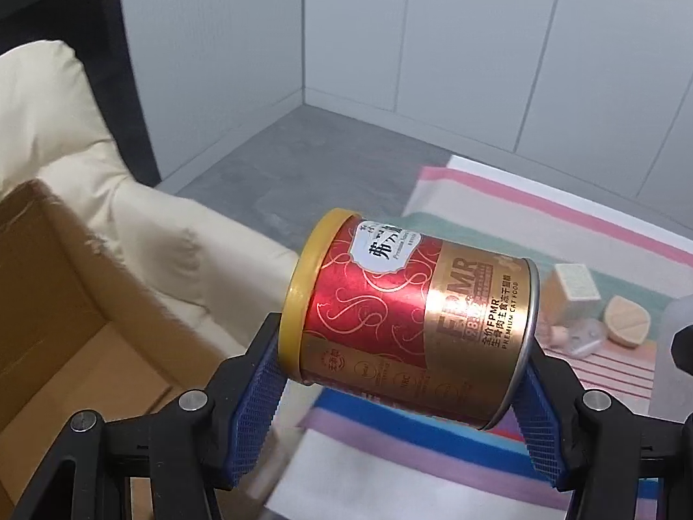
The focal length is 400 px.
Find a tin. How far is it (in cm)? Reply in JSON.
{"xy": [395, 315], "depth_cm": 9.4}
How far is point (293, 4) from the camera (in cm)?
130.3
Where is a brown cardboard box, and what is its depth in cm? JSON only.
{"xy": [92, 348], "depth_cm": 35.4}
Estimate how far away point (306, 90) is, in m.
1.608
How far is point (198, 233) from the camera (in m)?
0.366
